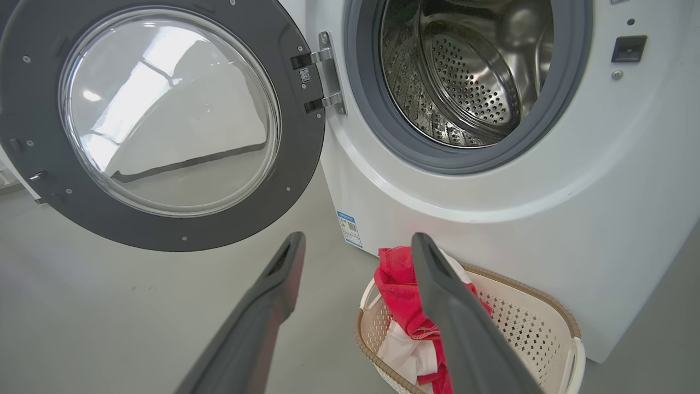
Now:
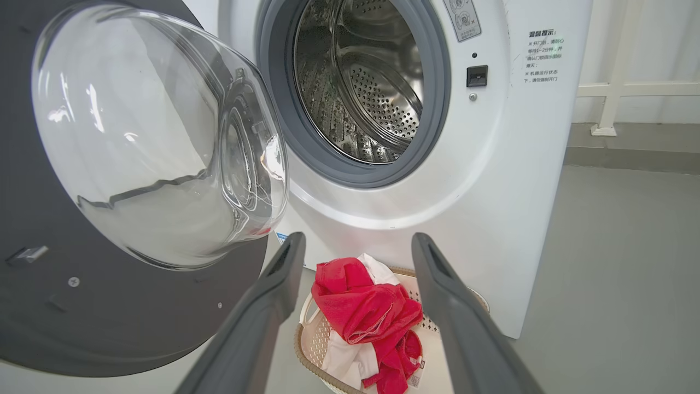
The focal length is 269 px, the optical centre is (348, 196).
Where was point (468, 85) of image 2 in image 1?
[614, 60]
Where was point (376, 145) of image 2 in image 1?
[452, 127]
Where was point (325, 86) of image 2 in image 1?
[403, 58]
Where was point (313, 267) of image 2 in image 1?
[373, 251]
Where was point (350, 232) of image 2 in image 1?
[420, 220]
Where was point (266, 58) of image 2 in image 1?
[355, 23]
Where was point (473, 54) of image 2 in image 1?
[630, 21]
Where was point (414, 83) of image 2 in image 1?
[509, 57]
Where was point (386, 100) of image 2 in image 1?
[470, 77]
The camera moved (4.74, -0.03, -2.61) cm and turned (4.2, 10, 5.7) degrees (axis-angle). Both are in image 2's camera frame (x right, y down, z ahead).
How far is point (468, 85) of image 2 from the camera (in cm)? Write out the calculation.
In image 1: (614, 60)
Lens distortion: too large to triangulate
Estimated depth ≈ 30.3 cm
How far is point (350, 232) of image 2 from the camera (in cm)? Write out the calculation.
In image 1: (420, 220)
Lens distortion: small
With the camera's turn undone = (420, 220) rotated by (-4.2, -10, -5.7) degrees = (375, 234)
Disparity in x = 375 − 350 = 25 px
Pixels from centre = 375 − 348 = 27 px
Depth = (focal length × move right − pixels from centre × move ahead) / disparity = (269 × 4.74 − 27 × (-2.61)) / 25 = (1275.06 − (-70.47)) / 25 = 1345.53 / 25 = 53.8 cm
